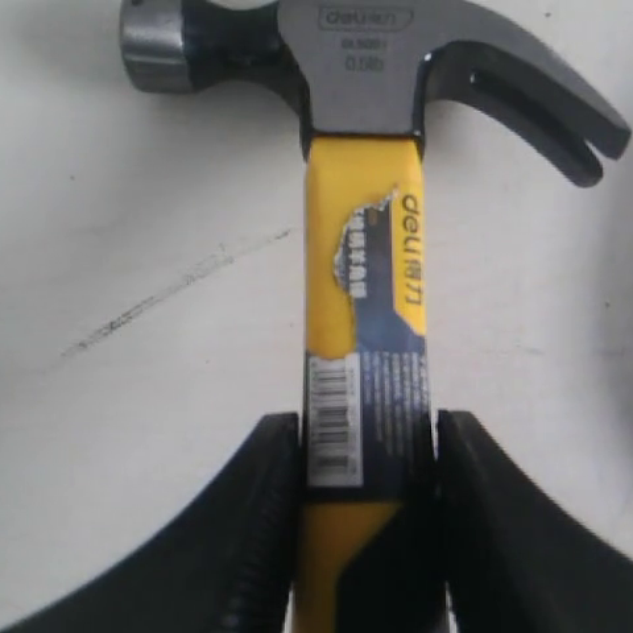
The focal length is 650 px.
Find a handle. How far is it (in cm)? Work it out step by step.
Position in the image: (365, 524)
Edges: (306, 384), (426, 388)
Size in pixels = sqrt((426 - 306)^2 + (388 - 384)^2) = 120 px
Physical size: about 1.8 cm
Depth = focal length * physical size / size in pixels = 650 * 1.8 / 120 = 9.8 cm
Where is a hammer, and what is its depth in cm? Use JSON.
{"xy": [359, 66], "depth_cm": 11.3}
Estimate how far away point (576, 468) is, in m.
0.180
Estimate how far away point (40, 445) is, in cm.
17.0
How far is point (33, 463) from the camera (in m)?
0.170
